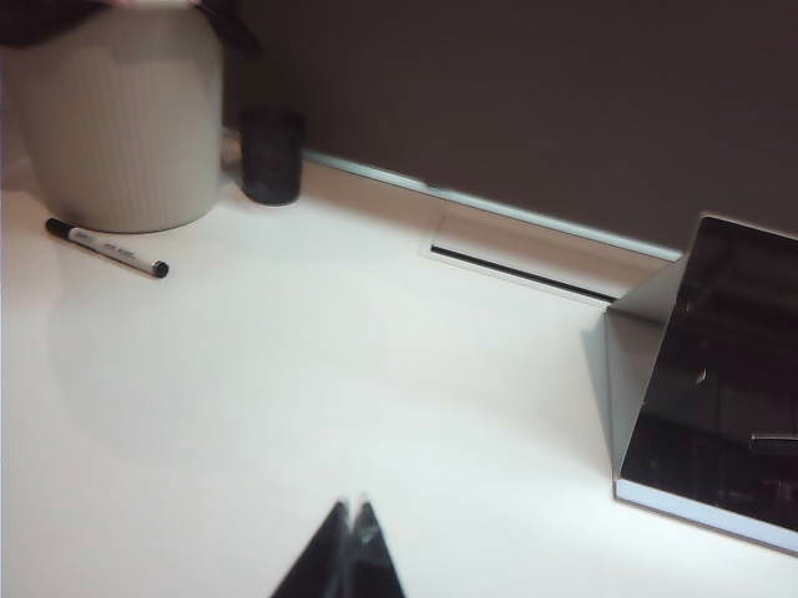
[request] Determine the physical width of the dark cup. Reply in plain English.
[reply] Approximately 7.5 centimetres.
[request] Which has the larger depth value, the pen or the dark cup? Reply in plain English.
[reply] My answer is the dark cup.
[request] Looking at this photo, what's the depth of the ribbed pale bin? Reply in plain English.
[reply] Roughly 53.1 centimetres from the viewpoint.
